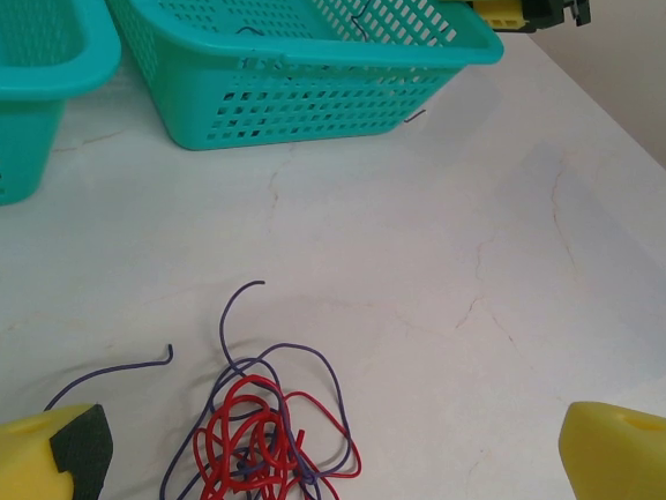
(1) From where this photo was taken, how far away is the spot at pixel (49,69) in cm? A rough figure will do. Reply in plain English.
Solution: The spot at pixel (49,69) sits about 16 centimeters away.
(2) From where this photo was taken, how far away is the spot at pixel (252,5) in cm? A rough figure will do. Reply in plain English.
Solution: The spot at pixel (252,5) sits about 43 centimeters away.
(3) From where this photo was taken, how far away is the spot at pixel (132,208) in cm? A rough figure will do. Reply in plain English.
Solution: The spot at pixel (132,208) sits about 26 centimeters away.
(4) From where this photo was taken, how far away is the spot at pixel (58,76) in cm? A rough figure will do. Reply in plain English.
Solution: The spot at pixel (58,76) sits about 16 centimeters away.
